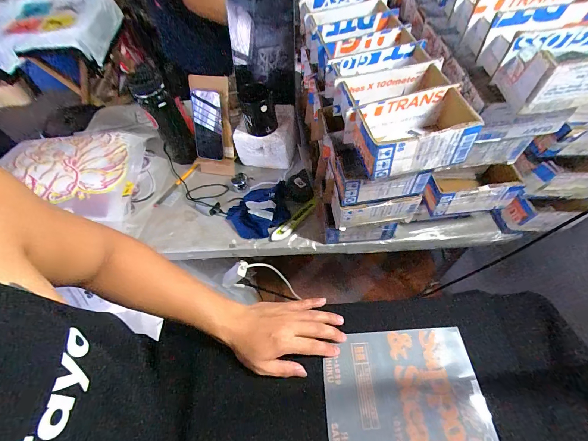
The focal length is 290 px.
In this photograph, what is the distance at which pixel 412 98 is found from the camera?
0.44 m

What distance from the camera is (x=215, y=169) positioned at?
2.633ft

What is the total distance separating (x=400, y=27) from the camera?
0.54 metres

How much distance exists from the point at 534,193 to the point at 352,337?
471 millimetres

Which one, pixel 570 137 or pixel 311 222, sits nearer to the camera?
pixel 570 137

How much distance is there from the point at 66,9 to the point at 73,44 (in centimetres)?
47.7

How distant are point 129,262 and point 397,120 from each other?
0.45 meters

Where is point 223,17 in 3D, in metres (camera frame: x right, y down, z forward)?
(-0.203, -0.584, 0.830)

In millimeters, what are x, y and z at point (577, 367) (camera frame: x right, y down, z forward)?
(389, 202, 396)

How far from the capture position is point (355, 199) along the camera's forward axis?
512 millimetres

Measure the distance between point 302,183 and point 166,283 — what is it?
43.9cm

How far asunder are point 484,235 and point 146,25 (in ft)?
8.51

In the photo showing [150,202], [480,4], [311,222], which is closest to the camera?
[480,4]

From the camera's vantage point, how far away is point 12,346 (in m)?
0.19

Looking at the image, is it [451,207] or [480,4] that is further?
[451,207]

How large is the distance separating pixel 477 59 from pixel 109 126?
1135 mm

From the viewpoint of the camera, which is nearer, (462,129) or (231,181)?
(462,129)

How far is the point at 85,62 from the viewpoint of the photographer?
1.42 m

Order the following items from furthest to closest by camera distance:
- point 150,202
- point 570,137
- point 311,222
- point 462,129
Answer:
point 150,202, point 311,222, point 570,137, point 462,129

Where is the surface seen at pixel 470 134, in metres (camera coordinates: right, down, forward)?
(0.244, -0.119, 0.398)

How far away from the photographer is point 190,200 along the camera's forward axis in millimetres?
767

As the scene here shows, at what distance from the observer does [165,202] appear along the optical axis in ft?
2.56

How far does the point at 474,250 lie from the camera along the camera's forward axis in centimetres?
84.3
